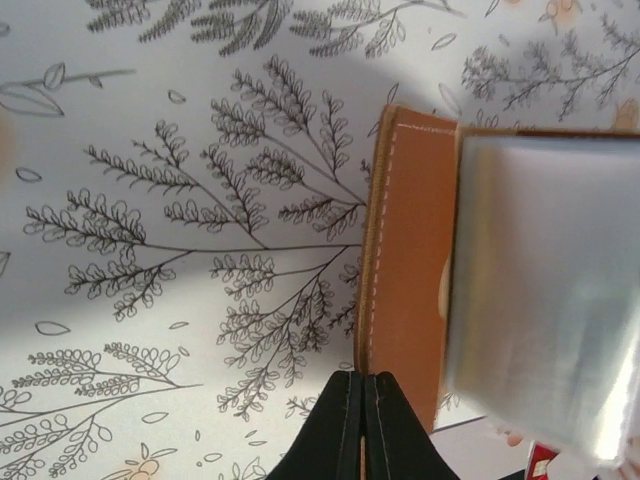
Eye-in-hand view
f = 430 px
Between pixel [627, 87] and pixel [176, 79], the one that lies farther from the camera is pixel [627, 87].
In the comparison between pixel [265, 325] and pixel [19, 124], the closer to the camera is pixel [19, 124].
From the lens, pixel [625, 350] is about 118 mm away.
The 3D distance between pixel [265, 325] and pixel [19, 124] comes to 79 mm.
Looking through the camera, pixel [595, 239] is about 117 mm away.
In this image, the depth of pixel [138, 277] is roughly 117 mm.
